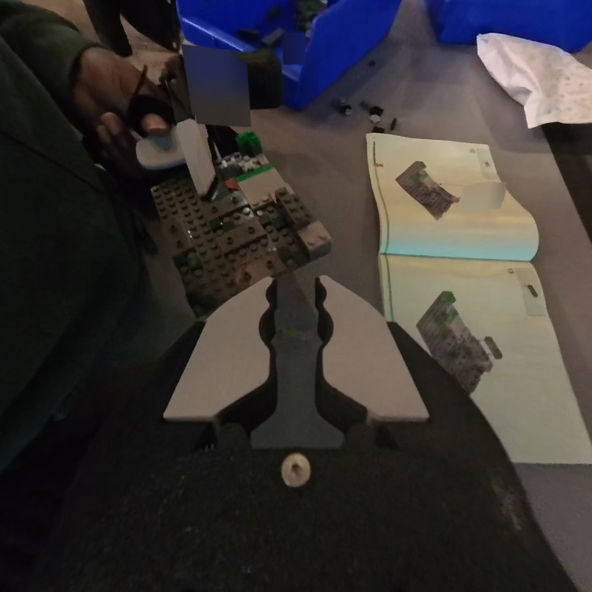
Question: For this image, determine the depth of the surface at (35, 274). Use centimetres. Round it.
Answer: 16 cm

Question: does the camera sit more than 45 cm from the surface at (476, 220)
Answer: No

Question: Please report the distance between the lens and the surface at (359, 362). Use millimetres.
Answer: 78 mm

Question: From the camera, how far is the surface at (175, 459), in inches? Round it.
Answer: 2 in

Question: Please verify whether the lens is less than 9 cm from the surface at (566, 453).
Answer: No

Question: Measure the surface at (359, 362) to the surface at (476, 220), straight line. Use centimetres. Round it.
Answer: 29 cm

